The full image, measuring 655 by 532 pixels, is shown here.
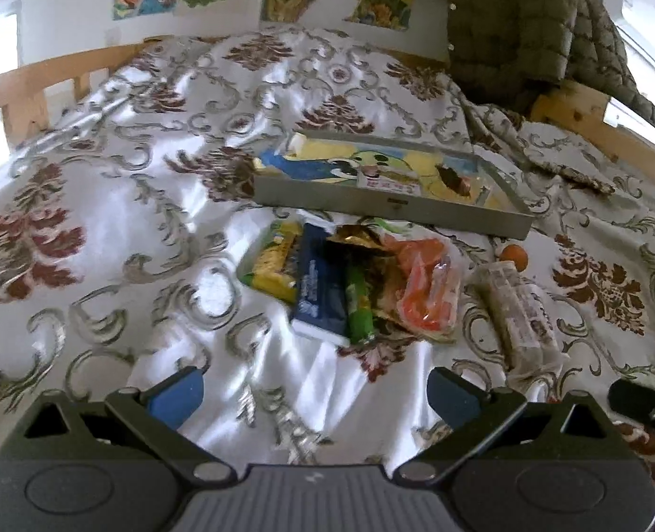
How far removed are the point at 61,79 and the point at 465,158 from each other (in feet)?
2.594

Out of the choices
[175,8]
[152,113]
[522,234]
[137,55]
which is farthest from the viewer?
[175,8]

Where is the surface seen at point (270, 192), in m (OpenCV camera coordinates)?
(-0.065, -0.085, 0.393)

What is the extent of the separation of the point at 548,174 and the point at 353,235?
48.2 cm

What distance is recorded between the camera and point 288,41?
0.740 metres

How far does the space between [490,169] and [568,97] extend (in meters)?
0.412

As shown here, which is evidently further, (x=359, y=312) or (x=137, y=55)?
(x=137, y=55)

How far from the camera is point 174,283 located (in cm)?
23.5

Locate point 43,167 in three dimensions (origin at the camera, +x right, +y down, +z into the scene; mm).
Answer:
(-291, -108, 263)

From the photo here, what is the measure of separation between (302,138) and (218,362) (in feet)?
1.567

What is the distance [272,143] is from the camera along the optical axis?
0.550m

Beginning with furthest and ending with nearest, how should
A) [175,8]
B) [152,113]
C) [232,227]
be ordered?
[175,8] → [152,113] → [232,227]

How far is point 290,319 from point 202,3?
4.023 ft

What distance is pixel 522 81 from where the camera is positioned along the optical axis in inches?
28.60

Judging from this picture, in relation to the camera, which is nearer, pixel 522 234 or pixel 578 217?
pixel 522 234

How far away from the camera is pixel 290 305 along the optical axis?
0.842 ft

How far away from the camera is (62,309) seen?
0.587 feet

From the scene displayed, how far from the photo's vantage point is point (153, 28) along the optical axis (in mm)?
916

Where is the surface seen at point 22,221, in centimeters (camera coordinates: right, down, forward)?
(-27.3, -4.5, 22.5)

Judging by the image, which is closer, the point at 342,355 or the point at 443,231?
the point at 342,355

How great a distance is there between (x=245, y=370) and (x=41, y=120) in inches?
23.89

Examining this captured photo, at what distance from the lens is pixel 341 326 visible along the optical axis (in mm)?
250

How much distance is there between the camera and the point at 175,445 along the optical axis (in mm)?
63
